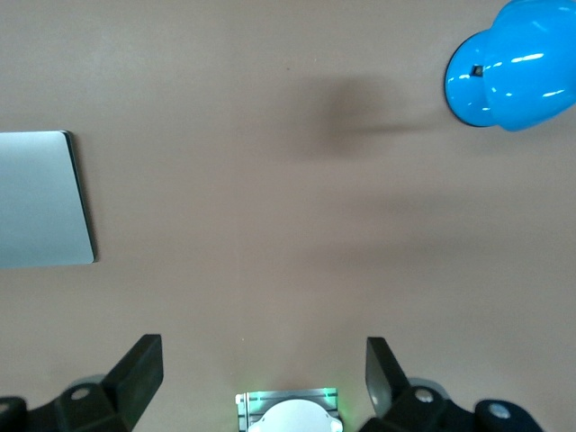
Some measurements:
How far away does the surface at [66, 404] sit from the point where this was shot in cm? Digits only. 10.0
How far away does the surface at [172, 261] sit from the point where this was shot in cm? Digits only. 58.5
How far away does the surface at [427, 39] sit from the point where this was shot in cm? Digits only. 51.5
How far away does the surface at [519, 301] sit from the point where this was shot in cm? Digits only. 65.3
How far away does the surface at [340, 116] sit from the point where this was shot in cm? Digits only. 53.7
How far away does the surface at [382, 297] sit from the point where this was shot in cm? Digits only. 63.1
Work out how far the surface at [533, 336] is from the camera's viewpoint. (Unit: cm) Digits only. 67.8
